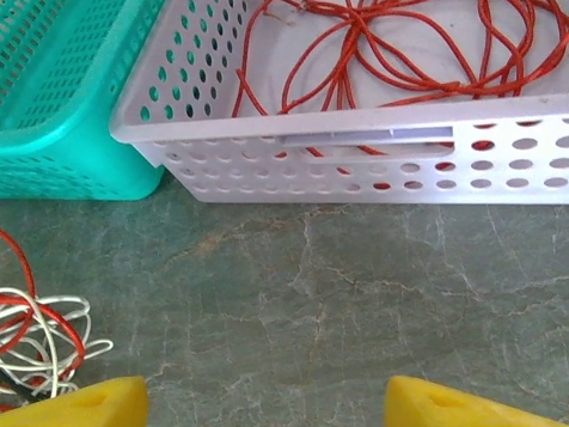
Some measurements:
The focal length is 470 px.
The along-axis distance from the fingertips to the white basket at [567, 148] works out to 10.1 centimeters.
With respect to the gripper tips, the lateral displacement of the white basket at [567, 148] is 11.4 centimeters right.
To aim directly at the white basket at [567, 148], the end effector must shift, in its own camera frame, up.
